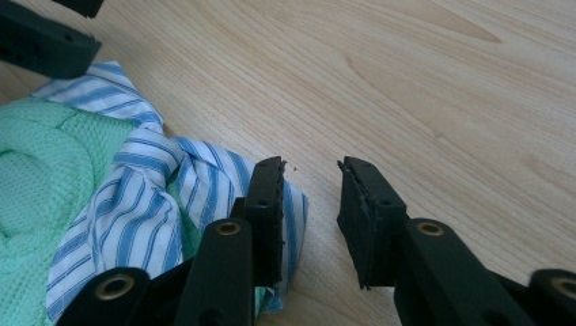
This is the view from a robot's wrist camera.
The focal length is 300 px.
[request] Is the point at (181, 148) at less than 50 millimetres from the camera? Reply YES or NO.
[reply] NO
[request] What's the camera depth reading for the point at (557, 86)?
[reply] 133 millimetres
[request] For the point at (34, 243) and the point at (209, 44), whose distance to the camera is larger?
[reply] the point at (209, 44)
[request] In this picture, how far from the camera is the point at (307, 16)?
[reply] 162 millimetres
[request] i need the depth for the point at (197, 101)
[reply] 149 millimetres
